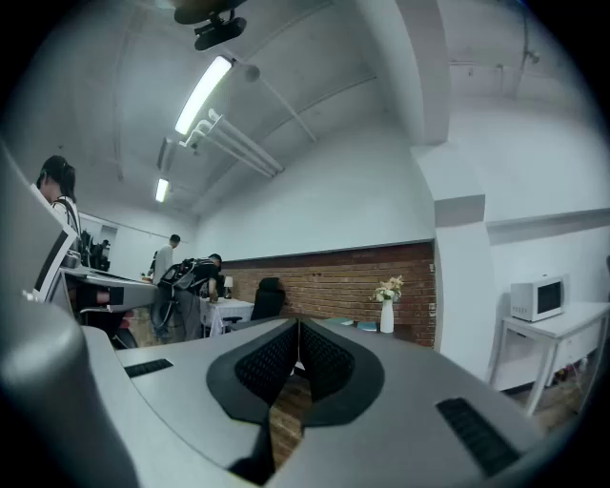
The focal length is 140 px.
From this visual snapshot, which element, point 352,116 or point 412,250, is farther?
point 352,116

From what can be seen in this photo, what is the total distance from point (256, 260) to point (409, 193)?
2105mm

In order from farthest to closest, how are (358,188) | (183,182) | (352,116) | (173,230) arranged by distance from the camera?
(173,230) → (183,182) → (352,116) → (358,188)

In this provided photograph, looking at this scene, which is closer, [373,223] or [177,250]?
[373,223]

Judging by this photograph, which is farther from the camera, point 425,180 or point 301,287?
point 301,287

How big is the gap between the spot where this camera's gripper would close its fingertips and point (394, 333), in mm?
1108

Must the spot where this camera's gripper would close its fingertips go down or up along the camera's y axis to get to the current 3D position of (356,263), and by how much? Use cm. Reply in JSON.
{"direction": "down", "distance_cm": 10.5}

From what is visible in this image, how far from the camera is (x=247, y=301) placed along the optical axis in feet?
6.92

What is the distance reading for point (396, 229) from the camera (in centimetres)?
105.9

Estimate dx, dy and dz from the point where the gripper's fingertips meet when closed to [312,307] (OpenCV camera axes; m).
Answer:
(0.114, 0.596, 1.372)

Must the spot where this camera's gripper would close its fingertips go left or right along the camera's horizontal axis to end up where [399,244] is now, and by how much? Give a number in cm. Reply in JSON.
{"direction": "right", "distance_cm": 84.3}

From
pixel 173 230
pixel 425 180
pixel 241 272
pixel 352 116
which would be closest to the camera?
pixel 425 180

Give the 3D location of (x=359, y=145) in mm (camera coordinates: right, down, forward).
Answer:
(670, -1185, 1405)

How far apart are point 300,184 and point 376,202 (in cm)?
99.9

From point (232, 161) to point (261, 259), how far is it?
1.91 meters

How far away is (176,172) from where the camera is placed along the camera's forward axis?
7.292 ft

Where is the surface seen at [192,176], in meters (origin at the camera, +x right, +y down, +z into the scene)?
(-2.364, -1.513, 2.467)

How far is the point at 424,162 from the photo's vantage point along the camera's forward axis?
0.81 metres

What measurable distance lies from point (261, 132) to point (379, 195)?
1.90m

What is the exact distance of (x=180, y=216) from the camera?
3.54m

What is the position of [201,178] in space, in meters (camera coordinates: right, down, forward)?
(-2.195, -1.496, 2.596)

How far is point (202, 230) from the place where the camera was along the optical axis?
12.243 ft

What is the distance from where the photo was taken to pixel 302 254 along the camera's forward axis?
159.6cm

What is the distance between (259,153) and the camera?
174.7 cm

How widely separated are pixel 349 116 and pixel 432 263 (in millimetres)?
1989

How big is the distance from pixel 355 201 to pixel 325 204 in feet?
1.06

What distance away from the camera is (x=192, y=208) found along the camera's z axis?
3.69m
